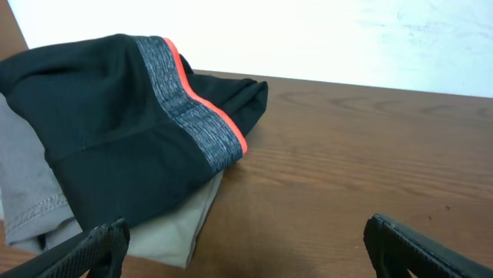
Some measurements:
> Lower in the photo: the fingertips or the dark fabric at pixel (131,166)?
The fingertips
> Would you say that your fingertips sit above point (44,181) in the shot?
No
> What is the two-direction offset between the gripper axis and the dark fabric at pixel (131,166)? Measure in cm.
Left 8.9 centimeters; down 3.1 centimeters
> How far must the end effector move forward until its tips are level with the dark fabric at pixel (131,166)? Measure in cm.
9.2 centimeters
